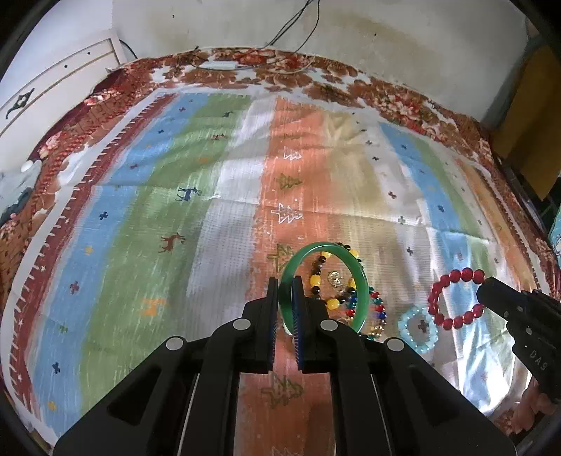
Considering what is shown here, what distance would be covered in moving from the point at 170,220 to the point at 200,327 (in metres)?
0.144

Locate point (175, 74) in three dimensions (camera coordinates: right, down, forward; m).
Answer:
(-0.397, -0.575, 0.555)

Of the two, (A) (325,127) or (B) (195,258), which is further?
(A) (325,127)

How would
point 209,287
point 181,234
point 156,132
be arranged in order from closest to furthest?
point 209,287
point 181,234
point 156,132

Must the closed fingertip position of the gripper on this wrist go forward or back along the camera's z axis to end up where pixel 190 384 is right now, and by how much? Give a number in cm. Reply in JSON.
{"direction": "back", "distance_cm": 7.3}

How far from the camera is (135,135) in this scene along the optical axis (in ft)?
1.158

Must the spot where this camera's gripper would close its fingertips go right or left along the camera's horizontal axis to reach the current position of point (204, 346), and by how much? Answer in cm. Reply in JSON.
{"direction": "left", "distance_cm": 3.0}

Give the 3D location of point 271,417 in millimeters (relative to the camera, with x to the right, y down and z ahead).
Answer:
(-13, 177, 149)

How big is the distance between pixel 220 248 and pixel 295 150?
24.2cm

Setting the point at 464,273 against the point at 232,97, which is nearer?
the point at 464,273

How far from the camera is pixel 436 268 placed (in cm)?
28.3

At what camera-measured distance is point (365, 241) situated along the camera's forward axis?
0.291 metres

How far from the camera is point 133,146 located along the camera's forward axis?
1.082 ft

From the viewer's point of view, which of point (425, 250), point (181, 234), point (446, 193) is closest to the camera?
point (181, 234)

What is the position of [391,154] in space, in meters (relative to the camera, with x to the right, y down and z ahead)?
(0.258, -0.186, 0.450)

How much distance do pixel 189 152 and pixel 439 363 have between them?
1.675ft

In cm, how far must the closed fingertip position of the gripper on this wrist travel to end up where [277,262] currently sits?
12.0

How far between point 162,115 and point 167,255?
1.278 feet

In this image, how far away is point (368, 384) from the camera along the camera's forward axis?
0.155 ft

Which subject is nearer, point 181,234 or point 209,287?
point 209,287

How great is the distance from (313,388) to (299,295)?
0.150 m

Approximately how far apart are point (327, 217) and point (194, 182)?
202mm

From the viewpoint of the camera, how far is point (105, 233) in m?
0.224

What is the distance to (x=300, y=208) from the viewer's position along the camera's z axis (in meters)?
0.306

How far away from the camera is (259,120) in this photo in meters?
0.429

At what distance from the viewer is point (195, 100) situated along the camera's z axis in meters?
0.463

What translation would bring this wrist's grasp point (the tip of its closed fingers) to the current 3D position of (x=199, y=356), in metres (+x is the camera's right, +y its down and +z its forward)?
(-0.031, 0.010, -0.066)
